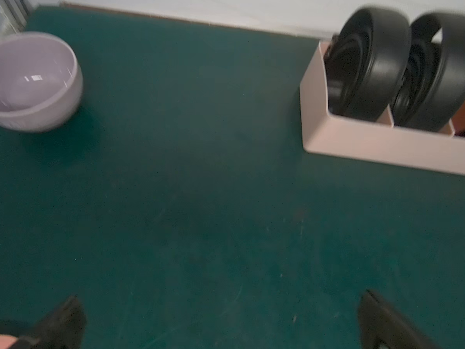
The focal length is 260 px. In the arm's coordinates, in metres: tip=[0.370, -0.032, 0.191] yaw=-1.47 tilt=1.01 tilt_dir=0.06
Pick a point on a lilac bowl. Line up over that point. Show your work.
Lilac bowl: at (24, 80)
Going straight down, the gripper lands at: (200, 328)
Gap right in the image ≈ -0.234 m
Gap up in the image ≈ 0.263 m
Image right, in the arm's axes = (cos(yaw), sin(yaw)) = (cos(-1.47), sin(-1.47)) = (0.101, -0.995)
Image up, in the arm's axes = (-sin(yaw), cos(yaw)) = (0.995, 0.101)
Move = gap right * image right + gap up * image up = -0.234 * (0.101, -0.995) + 0.263 * (0.995, 0.101) = (0.238, 0.259) m
Goal = tip + move = (0.370, -0.032) + (0.238, 0.259) = (0.608, 0.227) m
Length of the move = sqrt(0.238^2 + 0.259^2) = 0.352 m
Lined up before the move (within 0.02 m)? 0.352 >= 0.02, so no
